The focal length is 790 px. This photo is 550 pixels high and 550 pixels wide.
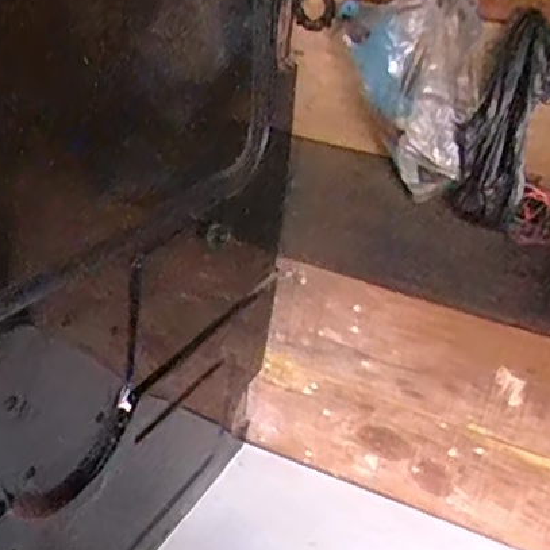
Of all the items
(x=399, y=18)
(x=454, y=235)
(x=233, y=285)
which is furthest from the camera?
(x=233, y=285)

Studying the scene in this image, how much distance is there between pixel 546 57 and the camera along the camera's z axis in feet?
2.95

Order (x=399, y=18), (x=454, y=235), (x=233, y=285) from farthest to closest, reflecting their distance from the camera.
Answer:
1. (x=233, y=285)
2. (x=454, y=235)
3. (x=399, y=18)

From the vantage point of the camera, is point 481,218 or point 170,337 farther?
point 170,337

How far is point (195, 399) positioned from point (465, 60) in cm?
67.3

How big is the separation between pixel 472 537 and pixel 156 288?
604 mm

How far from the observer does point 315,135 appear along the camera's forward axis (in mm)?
1073

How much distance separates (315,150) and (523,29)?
0.32 metres

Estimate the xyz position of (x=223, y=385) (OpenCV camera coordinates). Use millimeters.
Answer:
(-82, 178, 1261)

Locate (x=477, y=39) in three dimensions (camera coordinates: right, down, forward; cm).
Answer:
(23.1, -26.8, 90.8)

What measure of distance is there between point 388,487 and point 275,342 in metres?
0.29

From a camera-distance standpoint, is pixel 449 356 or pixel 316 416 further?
pixel 316 416

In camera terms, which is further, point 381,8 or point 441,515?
point 441,515

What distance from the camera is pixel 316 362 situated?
3.912 ft

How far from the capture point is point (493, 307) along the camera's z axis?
108.6 cm

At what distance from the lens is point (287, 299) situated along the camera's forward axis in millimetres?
1172

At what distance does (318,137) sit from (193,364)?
1.393 ft

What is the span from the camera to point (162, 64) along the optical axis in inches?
42.76

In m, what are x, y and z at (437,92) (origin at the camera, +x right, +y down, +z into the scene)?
(0.190, -0.214, 0.932)

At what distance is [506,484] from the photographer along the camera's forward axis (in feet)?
3.72

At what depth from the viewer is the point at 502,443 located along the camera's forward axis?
111.2 cm

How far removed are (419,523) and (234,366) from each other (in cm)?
37.3

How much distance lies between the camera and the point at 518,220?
0.95m
